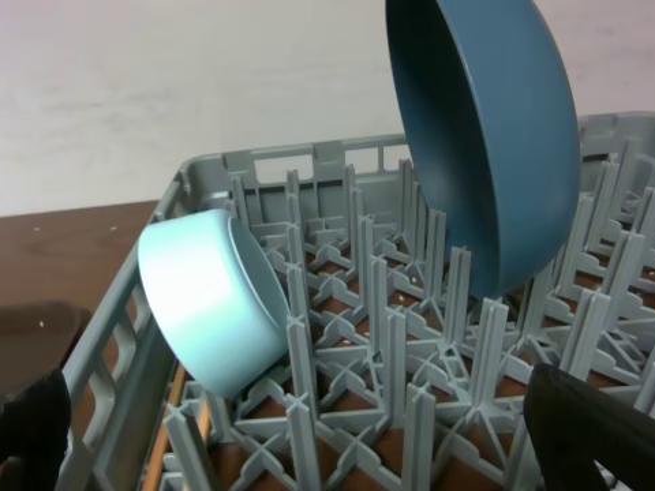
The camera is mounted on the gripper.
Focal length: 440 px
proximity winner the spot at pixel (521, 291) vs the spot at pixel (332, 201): The spot at pixel (521, 291)
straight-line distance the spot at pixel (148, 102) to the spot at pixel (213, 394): 430 millimetres
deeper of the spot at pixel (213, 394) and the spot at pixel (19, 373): The spot at pixel (19, 373)
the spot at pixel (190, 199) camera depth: 426 millimetres
